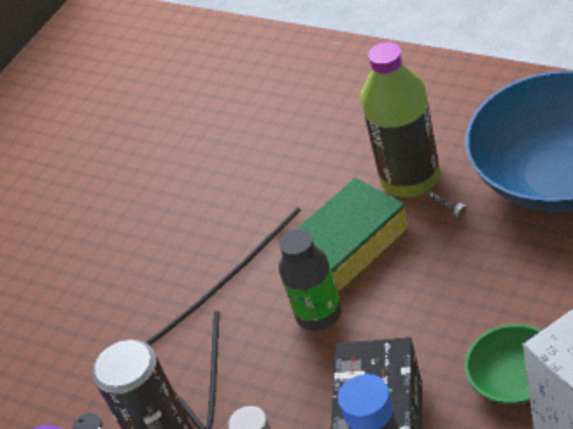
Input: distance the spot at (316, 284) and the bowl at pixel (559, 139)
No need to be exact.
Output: 0.3 meters
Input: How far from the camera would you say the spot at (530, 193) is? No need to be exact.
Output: 1.2 meters
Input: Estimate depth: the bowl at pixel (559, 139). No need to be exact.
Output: 1.3 meters
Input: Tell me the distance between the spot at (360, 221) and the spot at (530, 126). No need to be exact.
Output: 0.2 meters
